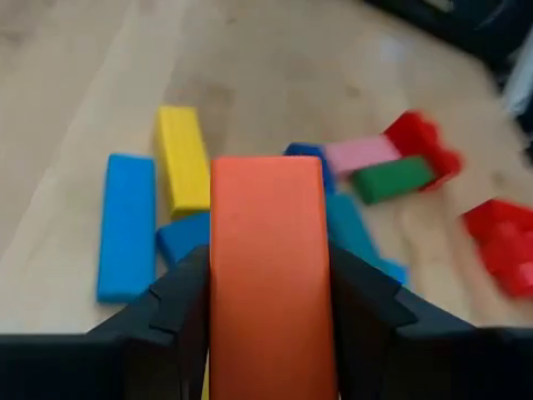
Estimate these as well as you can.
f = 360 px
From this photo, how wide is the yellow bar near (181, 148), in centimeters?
2.6
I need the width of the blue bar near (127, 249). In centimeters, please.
2.4
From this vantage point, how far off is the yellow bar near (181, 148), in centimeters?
20.8
